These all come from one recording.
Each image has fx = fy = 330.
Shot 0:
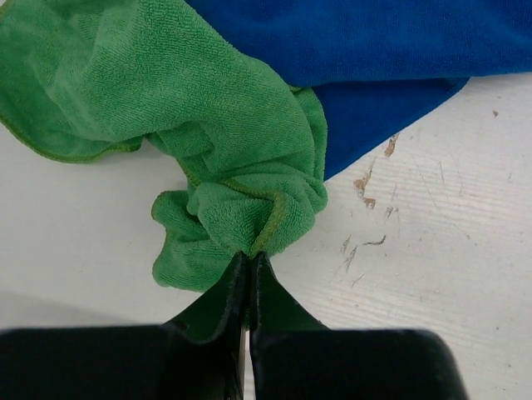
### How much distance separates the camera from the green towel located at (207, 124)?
~162 millimeters

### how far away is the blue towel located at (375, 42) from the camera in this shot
~183 millimeters

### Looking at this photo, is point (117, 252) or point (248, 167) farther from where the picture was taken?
point (117, 252)

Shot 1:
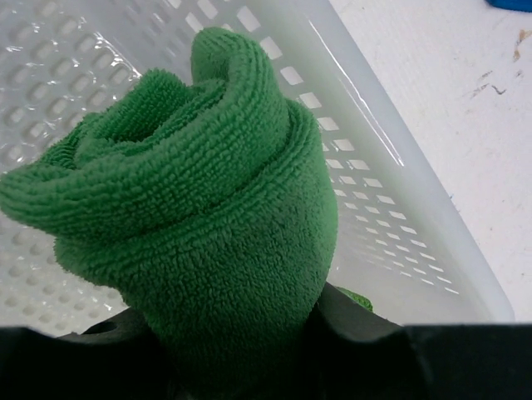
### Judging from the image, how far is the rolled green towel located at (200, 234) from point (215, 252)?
~5 millimeters

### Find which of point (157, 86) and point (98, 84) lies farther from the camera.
point (98, 84)

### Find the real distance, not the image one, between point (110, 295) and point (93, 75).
~127 millimeters

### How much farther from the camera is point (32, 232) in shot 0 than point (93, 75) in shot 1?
92 millimeters

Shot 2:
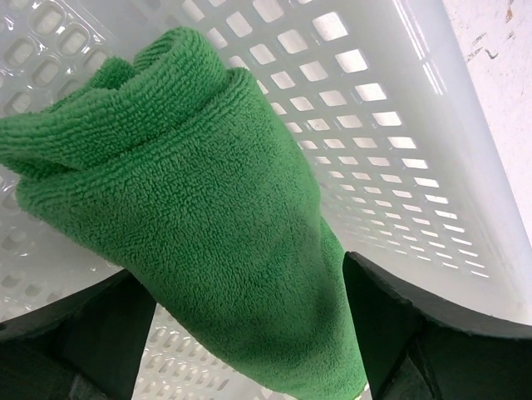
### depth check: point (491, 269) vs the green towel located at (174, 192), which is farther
point (491, 269)

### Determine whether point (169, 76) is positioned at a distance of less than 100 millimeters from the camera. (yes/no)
yes

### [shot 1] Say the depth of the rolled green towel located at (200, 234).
~66 millimeters

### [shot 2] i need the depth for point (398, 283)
~103 millimeters

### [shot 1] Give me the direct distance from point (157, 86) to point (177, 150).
~27 millimeters

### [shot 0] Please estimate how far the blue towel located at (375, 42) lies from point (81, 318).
~288 millimeters

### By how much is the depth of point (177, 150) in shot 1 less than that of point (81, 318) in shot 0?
194 millimeters

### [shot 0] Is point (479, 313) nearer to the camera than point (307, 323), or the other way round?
point (307, 323)

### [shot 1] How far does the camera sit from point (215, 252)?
~67 millimeters

